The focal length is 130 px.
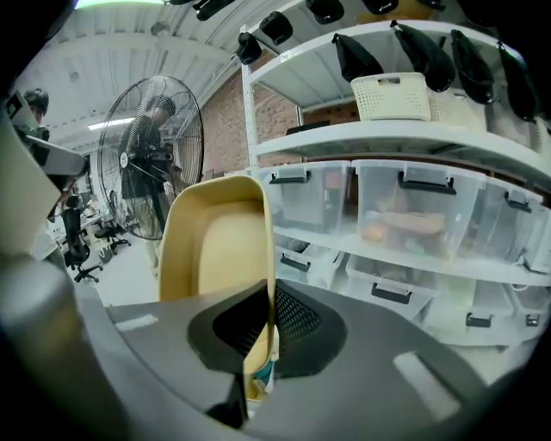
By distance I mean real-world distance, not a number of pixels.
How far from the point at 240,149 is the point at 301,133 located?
57.52 inches

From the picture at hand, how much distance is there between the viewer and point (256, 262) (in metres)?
0.143

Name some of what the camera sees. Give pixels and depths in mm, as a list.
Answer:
- container (215,251): 155 mm

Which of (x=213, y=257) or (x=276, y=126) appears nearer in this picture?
(x=213, y=257)

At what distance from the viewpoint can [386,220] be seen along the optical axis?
0.348 metres

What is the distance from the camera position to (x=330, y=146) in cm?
51.8

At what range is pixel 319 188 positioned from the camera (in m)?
0.447

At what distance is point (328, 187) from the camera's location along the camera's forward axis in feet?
1.409

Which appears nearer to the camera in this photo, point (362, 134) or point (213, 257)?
point (213, 257)

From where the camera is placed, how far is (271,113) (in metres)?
1.170

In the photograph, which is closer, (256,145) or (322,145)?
(322,145)

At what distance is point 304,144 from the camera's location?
0.460 m

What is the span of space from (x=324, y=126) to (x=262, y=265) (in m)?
0.823

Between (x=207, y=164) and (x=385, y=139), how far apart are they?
2831 millimetres

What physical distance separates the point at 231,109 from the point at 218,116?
15.99 inches

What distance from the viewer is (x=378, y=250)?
394 millimetres

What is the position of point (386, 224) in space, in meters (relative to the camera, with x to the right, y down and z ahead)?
(0.372, 0.022, 0.354)

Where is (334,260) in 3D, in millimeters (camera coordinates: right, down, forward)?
(281, 199, 558)
